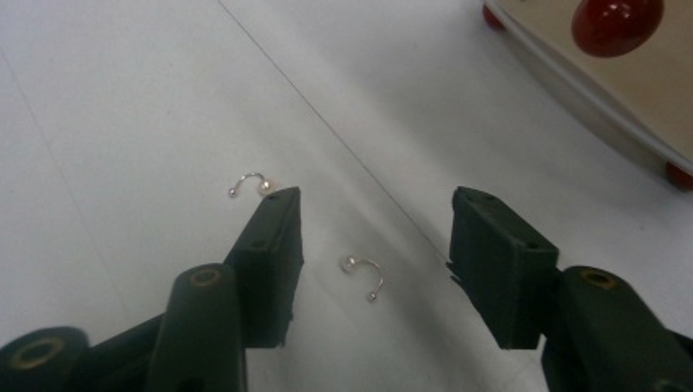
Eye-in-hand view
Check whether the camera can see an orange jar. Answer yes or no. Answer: no
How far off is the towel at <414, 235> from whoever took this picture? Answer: not found
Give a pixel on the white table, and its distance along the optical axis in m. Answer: <123, 98>, 0.146 m
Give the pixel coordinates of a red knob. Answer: <616, 20>
